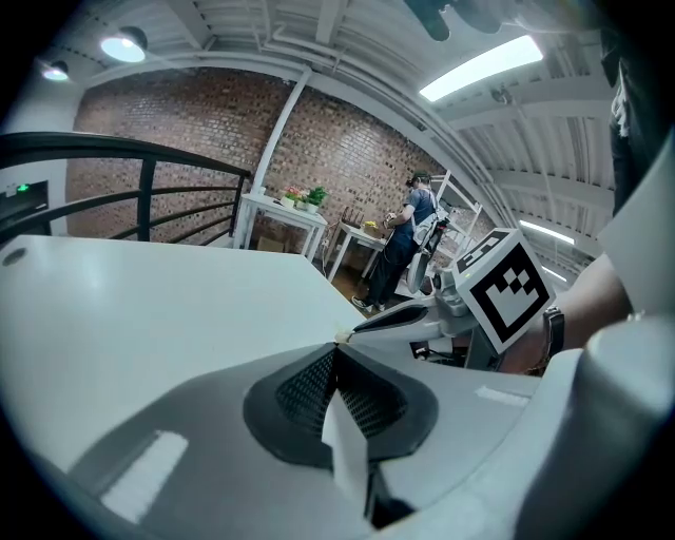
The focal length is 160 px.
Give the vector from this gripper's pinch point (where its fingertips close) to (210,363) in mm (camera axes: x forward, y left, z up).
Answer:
(14, 140, -44)

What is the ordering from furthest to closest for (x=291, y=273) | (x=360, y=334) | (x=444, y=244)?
(x=444, y=244)
(x=291, y=273)
(x=360, y=334)

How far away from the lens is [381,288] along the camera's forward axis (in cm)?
171.4

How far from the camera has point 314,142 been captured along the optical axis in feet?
5.890

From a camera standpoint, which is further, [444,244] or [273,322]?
[444,244]

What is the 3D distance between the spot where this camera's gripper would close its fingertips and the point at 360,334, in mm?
55

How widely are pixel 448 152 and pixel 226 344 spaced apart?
3.613 metres

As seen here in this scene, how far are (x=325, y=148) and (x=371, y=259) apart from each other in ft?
6.068

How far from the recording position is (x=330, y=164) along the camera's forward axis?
6.440ft

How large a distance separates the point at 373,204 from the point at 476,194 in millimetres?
2560

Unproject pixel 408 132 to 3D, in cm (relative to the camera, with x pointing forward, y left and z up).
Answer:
(192.1, -108.1, 211.5)

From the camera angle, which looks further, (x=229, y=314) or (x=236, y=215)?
(x=236, y=215)

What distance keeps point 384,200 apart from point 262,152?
1.890 m

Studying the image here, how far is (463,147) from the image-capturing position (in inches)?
66.55

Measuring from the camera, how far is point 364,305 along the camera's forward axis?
1.816 meters

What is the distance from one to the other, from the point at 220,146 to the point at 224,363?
8.686 feet

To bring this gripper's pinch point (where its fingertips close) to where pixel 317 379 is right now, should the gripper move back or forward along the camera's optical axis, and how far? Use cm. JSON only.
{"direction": "back", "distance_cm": 3.3}

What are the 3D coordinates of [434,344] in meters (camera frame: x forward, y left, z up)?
(0.124, -0.086, -0.068)

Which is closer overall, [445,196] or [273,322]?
[273,322]

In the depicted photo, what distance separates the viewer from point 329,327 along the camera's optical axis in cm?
25.4

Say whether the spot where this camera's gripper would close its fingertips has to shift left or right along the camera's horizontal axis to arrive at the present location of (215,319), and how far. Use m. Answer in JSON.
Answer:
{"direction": "left", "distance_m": 0.168}

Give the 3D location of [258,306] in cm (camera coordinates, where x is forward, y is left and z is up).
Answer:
(22.9, 12.3, -5.9)

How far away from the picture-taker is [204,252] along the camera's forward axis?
27.8 cm

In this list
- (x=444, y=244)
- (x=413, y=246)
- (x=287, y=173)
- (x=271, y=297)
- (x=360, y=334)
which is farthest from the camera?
(x=444, y=244)

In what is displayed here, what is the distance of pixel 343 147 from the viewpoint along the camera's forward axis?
1.890 m

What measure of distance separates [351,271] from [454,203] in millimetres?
2151

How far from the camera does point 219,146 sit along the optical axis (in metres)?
1.520
